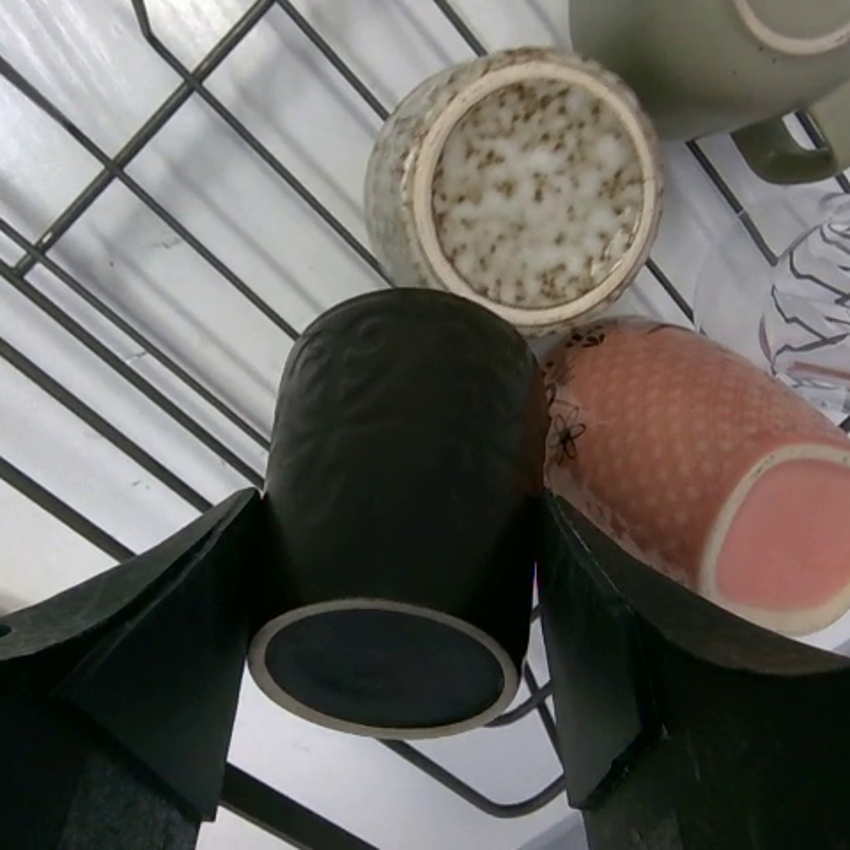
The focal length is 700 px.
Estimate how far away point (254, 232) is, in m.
0.21
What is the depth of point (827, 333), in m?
0.17
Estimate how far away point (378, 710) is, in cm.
13.3
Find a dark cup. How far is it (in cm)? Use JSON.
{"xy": [392, 627], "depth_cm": 12.0}
